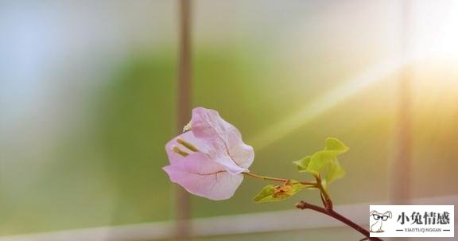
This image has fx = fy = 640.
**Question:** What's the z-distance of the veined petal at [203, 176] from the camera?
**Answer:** 0.269 m.

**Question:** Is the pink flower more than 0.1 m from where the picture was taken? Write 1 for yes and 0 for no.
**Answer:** 1

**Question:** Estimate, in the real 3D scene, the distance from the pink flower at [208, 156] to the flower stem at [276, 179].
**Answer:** 0.038 m.

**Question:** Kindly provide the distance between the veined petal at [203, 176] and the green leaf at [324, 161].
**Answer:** 0.051 m.

